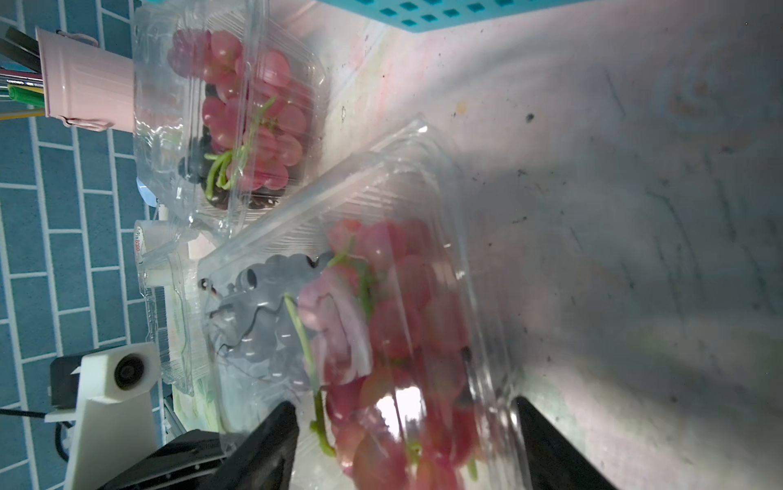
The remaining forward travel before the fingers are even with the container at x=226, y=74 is 5 in.
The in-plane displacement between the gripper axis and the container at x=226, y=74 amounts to 4 in left and 4 in up.
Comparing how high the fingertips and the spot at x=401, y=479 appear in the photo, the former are higher.
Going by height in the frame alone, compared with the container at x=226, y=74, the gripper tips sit lower.
